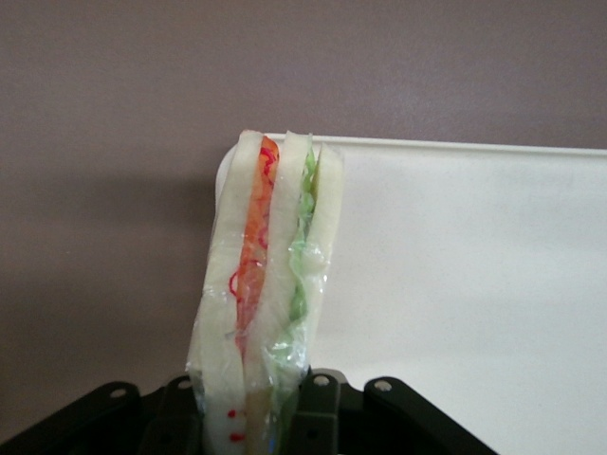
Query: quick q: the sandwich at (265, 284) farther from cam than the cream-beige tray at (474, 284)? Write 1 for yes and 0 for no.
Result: 0
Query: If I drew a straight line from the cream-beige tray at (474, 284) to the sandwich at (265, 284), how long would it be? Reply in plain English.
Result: The cream-beige tray at (474, 284) and the sandwich at (265, 284) sit about 190 millimeters from each other.
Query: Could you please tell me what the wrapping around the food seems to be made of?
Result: Clear plastic film
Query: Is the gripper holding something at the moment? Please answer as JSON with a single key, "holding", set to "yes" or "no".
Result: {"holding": "yes"}
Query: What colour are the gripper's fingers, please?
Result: Black
